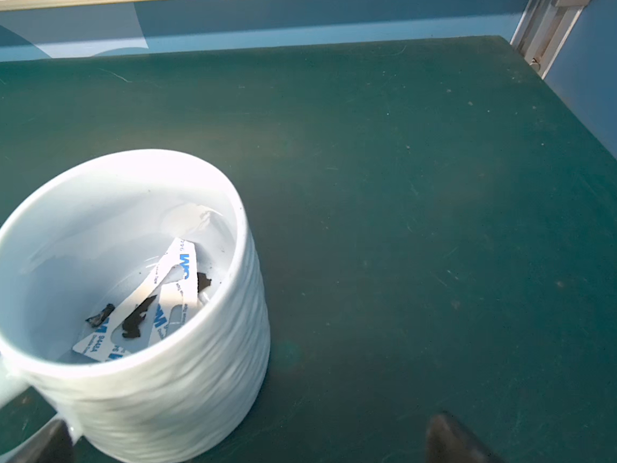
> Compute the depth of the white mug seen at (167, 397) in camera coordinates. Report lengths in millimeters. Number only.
106
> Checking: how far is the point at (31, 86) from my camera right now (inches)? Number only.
12.8
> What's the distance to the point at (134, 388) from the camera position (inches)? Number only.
3.7
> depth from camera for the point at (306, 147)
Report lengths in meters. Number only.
0.287
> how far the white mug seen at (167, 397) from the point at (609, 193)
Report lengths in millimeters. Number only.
292
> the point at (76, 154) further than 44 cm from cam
No
